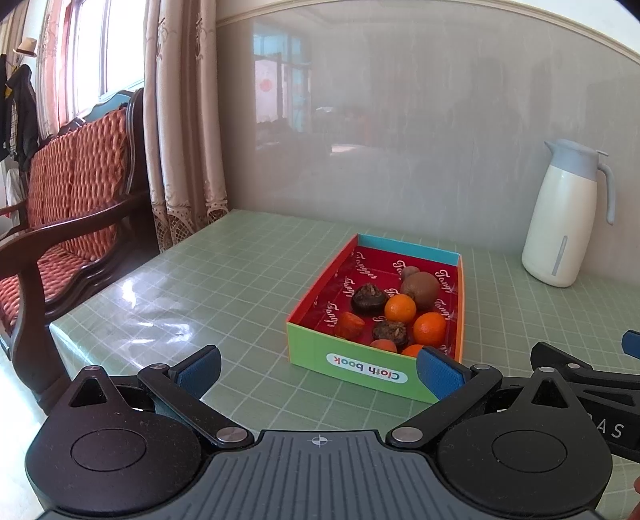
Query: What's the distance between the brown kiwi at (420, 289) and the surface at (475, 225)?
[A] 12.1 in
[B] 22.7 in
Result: [A]
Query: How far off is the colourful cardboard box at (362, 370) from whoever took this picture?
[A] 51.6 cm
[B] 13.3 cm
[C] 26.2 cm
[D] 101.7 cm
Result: [C]
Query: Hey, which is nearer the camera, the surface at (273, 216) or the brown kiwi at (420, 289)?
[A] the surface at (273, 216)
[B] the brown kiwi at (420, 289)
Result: [B]
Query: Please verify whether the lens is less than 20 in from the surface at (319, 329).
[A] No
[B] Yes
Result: [B]
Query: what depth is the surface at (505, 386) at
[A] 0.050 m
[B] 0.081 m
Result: [B]
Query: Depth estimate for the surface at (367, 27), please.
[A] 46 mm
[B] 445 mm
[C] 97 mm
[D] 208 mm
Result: [B]
